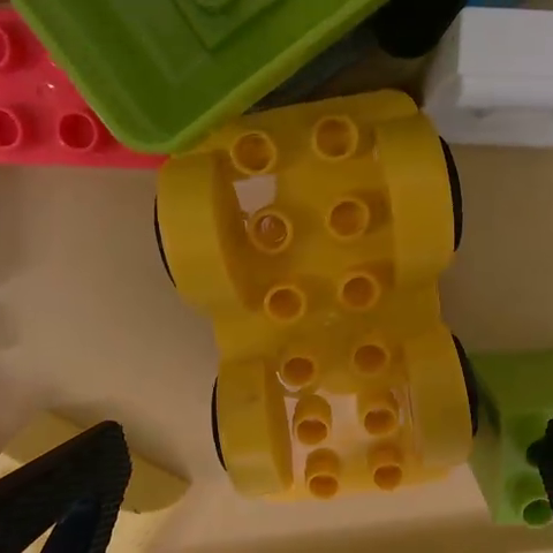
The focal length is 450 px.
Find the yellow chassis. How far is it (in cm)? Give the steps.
Pixel: (331, 305)
Edges: (292, 106), (349, 491)
Apparent size = √((349 − 292)² + (491 − 106)²) = 389 px
Actual size ≈ 9.0 cm
Depth = focal length × actual size / apparent size = 450 × 9.0 / 389 = 10.4 cm
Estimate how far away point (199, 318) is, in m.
0.12
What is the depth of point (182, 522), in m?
0.14
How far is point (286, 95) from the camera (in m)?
0.10
